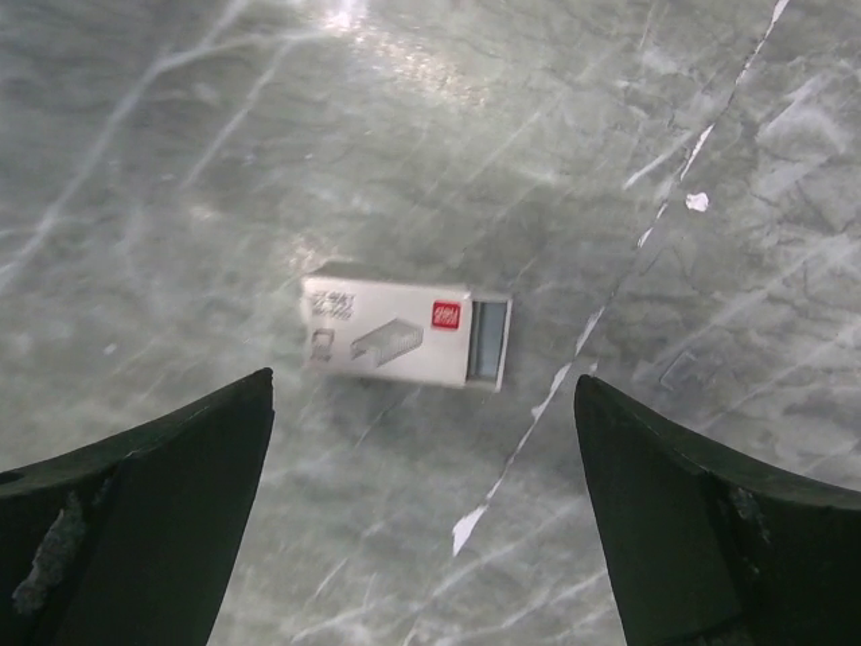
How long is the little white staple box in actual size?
Maybe 6.7 cm.
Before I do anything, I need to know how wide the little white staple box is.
Looks like 3.1 cm.
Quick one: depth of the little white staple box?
Its depth is about 16.6 cm.
